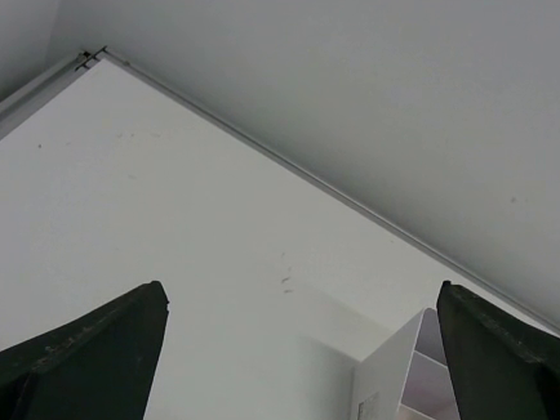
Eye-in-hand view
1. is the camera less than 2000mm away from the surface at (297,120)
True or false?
true
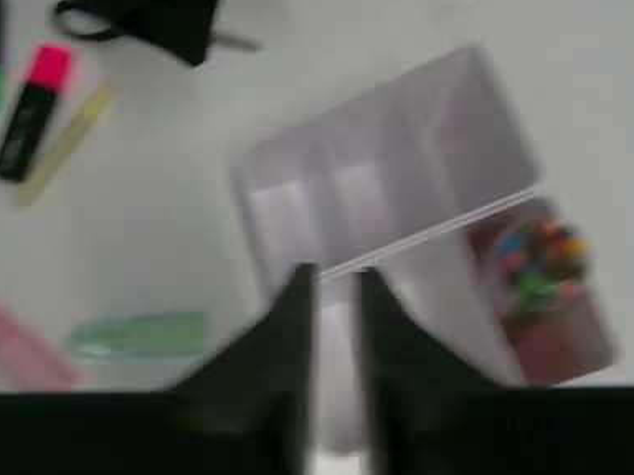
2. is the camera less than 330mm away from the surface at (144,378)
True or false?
false
